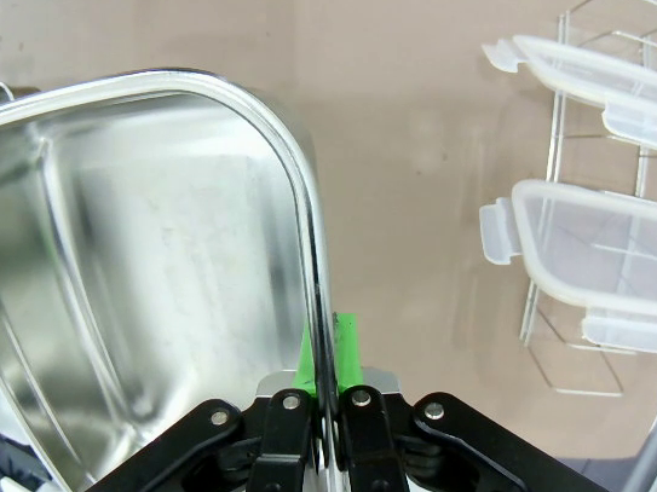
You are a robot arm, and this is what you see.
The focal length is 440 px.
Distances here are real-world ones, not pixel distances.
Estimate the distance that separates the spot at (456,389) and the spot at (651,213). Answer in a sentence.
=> The actual distance between the spot at (456,389) and the spot at (651,213) is close to 0.252 m.
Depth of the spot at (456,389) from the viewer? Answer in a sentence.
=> Seen from the camera, the spot at (456,389) lies at a depth of 0.413 m.
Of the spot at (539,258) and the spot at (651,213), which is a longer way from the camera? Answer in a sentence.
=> As for the spot at (539,258) and the spot at (651,213), the farther away is the spot at (651,213).
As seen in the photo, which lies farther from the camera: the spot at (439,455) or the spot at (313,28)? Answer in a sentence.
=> In terms of distance to the camera, between the spot at (439,455) and the spot at (313,28) the larger belongs to the spot at (313,28).
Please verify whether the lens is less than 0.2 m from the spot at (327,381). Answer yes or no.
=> yes
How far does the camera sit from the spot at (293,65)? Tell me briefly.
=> The spot at (293,65) sits 0.372 m from the camera.
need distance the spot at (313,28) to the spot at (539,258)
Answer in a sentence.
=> Measured point to point, the spot at (313,28) and the spot at (539,258) are 0.271 m apart.
